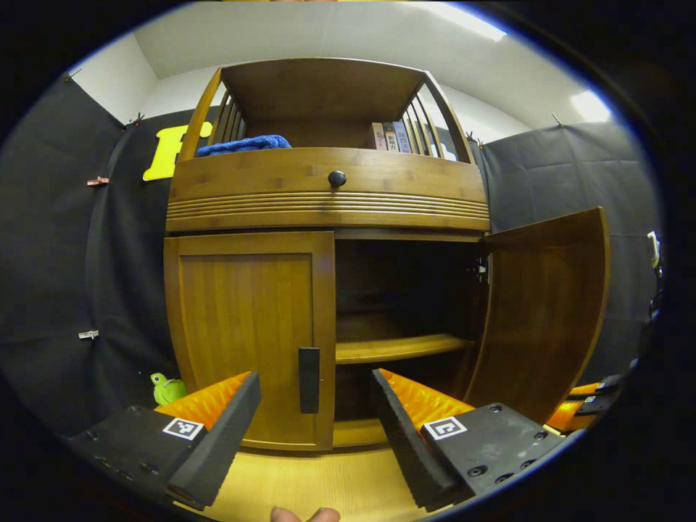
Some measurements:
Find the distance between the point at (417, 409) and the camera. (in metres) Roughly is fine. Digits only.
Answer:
0.09
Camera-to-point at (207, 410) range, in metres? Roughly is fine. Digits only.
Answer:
0.08
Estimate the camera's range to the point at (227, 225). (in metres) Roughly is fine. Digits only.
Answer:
0.31
